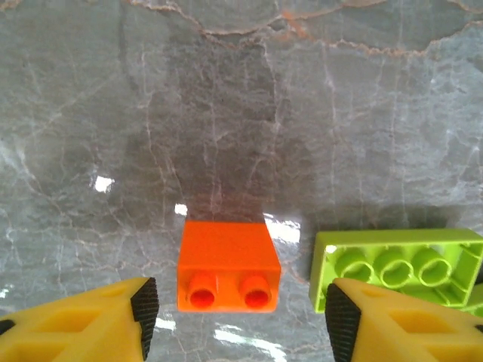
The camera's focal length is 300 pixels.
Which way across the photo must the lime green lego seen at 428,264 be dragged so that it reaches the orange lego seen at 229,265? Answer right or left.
left
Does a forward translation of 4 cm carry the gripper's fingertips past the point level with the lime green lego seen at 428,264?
yep
